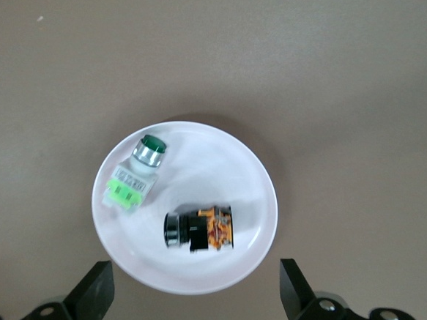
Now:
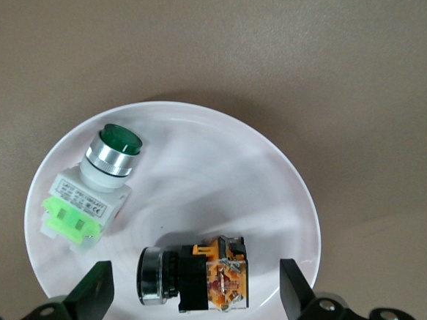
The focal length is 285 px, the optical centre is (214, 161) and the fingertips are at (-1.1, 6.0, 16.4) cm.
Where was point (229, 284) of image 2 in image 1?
[221, 233]
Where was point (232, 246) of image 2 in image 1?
[223, 210]
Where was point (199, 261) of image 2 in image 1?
[202, 219]
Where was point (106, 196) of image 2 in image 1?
[146, 178]
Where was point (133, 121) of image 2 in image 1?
[160, 132]
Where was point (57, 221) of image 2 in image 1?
[115, 194]
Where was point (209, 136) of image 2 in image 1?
[208, 142]
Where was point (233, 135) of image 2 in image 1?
[224, 142]
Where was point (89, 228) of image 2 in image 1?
[135, 198]
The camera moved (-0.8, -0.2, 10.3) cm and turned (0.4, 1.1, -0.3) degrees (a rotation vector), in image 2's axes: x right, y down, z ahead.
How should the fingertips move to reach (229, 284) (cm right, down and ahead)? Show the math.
Match in image 1: (221, 233)
Lens distortion: small
With the camera's turn undone = (221, 233) rotated by (-0.4, -1.1, 0.3) degrees = (215, 235)
Disparity in y = 235 − 284 = -49 px
Pixels from centre = 235 − 161 = 74 px
Depth = (focal length × move down − pixels from centre × move ahead) ÷ disparity = (285 × (-0.2) − 74 × 10.3) ÷ (-49) = (-57 − 762.2) ÷ (-49) = -819.2 ÷ (-49) = 16.7 cm
Right of the camera = (x − centre x) × depth ÷ focal length = (229 − 214) × 16.7 ÷ 285 = 0.9 cm
Down from the camera = (y − centre y) × depth ÷ focal length = (284 − 161) × 16.7 ÷ 285 = 7.2 cm
From the fingertips = (right, down, depth) − fingertips = (0.9, 7.2, 16.7) − (-1.1, 6.0, 16.4) = (2.0, 1.2, 0.3) cm
Would the fingertips close on that exact spot? maybe
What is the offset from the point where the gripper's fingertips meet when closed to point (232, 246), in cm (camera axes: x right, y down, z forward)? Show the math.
Match in image 1: (223, 210)
Lens distortion: small
With the camera's turn undone = (223, 210) rotated by (-0.4, -1.1, 0.3) degrees = (217, 212)
Disparity in y = 212 − 246 = -34 px
Pixels from centre = 212 − 161 = 51 px
Depth = (focal length × move down − pixels from centre × move ahead) ÷ disparity = (285 × (-0.2) − 51 × 10.3) ÷ (-34) = (-57 − 525.3) ÷ (-34) = -582.3 ÷ (-34) = 17.1 cm
Right of the camera = (x − centre x) × depth ÷ focal length = (232 − 214) × 17.1 ÷ 285 = 1.1 cm
Down from the camera = (y − centre y) × depth ÷ focal length = (246 − 161) × 17.1 ÷ 285 = 5.1 cm
From the fingertips = (right, down, depth) − fingertips = (1.1, 5.1, 17.1) − (-1.1, 6.0, 16.4) = (2.2, -0.9, 0.7) cm
Would the fingertips close on that exact spot? maybe
